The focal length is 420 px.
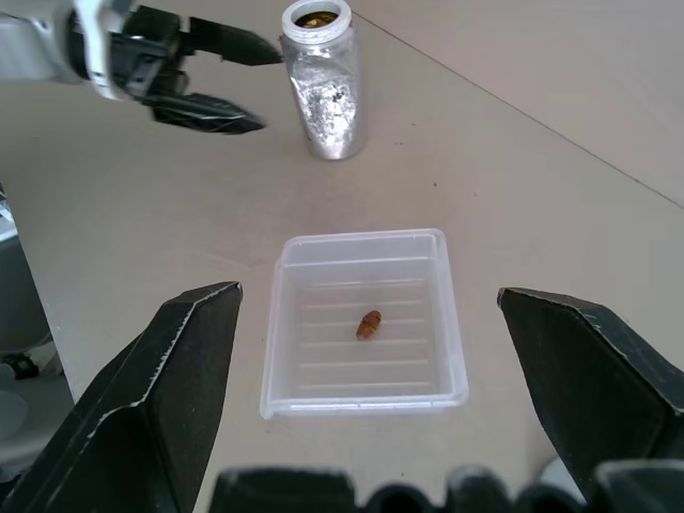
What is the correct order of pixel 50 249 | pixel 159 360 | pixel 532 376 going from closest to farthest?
pixel 159 360 → pixel 532 376 → pixel 50 249

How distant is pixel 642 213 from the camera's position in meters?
0.294

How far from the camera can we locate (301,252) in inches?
11.81

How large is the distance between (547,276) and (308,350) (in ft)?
0.540

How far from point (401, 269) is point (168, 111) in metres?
0.180

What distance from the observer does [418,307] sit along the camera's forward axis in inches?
10.97

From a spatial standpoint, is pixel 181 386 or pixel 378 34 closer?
pixel 181 386

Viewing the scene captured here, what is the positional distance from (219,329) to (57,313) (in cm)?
28.6

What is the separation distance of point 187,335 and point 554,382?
2.70 inches

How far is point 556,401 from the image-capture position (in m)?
0.080

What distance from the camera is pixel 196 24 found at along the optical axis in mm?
281

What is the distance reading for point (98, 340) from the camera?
0.293 metres

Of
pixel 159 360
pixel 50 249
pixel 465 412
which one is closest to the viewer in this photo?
pixel 159 360

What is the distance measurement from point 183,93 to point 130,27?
44 mm

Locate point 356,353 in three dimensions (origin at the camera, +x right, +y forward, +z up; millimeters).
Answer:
(13, 268, -63)

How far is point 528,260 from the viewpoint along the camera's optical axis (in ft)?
0.938

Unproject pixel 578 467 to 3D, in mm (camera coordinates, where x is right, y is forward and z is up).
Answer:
(43, 74, -38)

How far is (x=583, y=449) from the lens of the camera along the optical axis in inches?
2.86

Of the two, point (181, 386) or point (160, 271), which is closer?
point (181, 386)

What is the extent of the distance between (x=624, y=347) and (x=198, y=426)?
73mm

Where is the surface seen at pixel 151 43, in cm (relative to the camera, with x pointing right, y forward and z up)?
(-10.5, 23.8, 12.0)

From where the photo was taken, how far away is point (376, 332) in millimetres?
273

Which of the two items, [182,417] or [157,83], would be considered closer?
[182,417]
